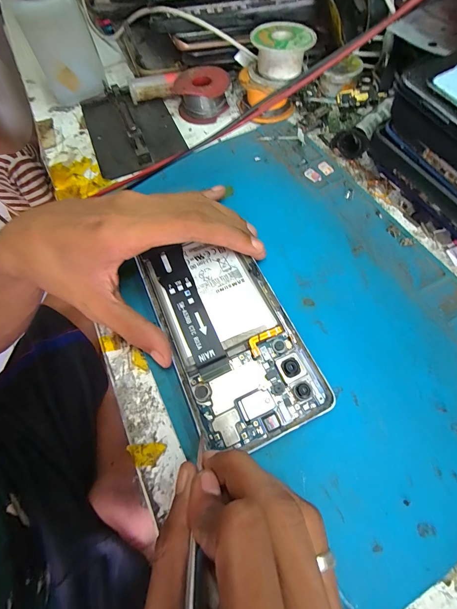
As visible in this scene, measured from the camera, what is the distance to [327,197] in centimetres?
22.5

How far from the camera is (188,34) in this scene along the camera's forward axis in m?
0.255

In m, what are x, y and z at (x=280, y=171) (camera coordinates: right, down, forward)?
(0.044, -0.112, 0.237)

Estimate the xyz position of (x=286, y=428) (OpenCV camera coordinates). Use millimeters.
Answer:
(29, 62, 158)

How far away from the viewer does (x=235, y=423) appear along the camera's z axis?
161 millimetres

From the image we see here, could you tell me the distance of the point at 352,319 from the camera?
18.5cm

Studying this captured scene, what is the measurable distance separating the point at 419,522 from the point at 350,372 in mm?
69

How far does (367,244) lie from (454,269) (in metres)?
0.058

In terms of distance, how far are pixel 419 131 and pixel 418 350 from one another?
0.136 m

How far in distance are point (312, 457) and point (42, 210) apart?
0.212 meters

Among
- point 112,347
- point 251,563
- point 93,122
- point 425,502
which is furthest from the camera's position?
point 93,122

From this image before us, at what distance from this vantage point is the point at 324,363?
0.581 ft

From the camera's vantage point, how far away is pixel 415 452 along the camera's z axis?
160 millimetres

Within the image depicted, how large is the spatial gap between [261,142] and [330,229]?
0.348 ft

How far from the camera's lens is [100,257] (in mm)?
156

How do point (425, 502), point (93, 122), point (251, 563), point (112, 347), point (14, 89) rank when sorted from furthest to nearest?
point (14, 89) → point (93, 122) → point (112, 347) → point (425, 502) → point (251, 563)

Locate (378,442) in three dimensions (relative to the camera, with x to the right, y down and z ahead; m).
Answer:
(0.077, 0.070, 0.162)

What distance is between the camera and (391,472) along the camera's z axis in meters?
0.157

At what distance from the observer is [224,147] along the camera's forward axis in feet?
0.818

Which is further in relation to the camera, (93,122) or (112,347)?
(93,122)

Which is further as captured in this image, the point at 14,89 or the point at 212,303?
the point at 14,89

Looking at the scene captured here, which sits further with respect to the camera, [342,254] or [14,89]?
[14,89]

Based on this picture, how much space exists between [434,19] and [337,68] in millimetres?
80
